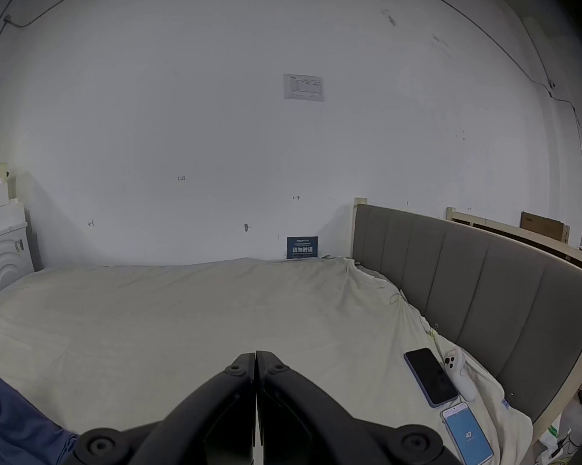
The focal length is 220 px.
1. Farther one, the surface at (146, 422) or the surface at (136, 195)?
surface at (136, 195)
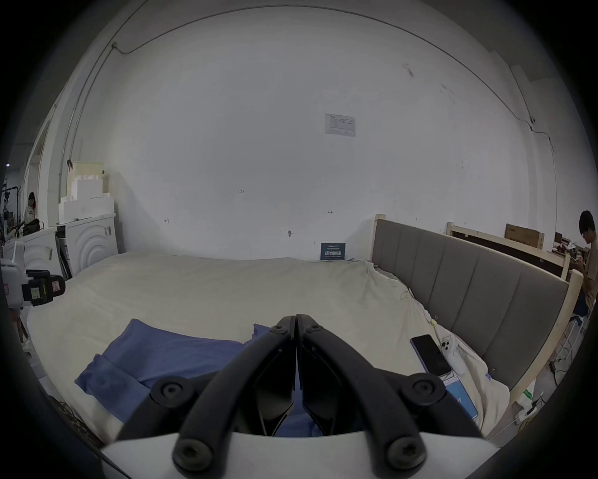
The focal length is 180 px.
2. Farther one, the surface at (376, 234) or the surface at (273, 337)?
surface at (376, 234)
